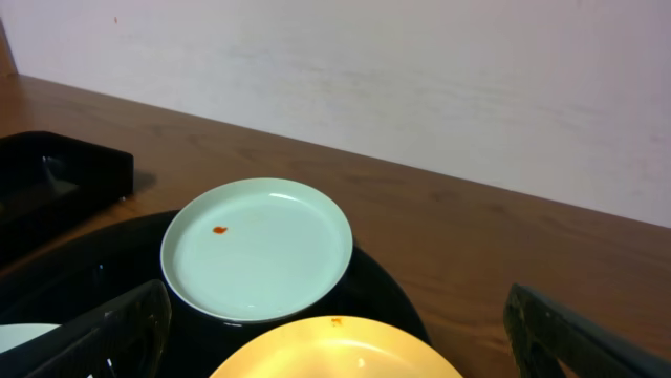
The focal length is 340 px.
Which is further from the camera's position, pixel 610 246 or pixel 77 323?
pixel 610 246

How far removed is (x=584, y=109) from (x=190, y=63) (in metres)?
0.661

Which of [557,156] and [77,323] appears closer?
[77,323]

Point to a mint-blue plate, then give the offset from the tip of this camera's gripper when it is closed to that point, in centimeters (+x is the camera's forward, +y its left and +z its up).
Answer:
(257,247), offset (25.7, 7.7, -2.7)

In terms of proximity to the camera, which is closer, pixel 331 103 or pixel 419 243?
pixel 419 243

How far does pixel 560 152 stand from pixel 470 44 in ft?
0.726

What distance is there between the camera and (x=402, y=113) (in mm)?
554

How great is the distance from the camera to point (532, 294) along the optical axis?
85 millimetres

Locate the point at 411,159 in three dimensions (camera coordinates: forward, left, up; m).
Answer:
(0.587, -0.136, 0.049)

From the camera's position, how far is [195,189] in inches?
18.29

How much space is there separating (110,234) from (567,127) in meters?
0.614

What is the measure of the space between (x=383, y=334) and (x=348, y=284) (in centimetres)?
8.0

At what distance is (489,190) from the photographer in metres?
0.560

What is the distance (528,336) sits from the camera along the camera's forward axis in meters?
0.084

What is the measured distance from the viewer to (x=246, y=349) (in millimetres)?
244

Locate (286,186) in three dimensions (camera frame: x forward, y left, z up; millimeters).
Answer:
(411, 55, 1)

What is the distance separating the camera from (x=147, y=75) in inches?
26.83

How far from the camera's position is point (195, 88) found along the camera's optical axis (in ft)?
2.158

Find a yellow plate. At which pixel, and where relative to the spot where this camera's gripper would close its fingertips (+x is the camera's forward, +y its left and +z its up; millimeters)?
(336,355), offset (163, -3, -93)
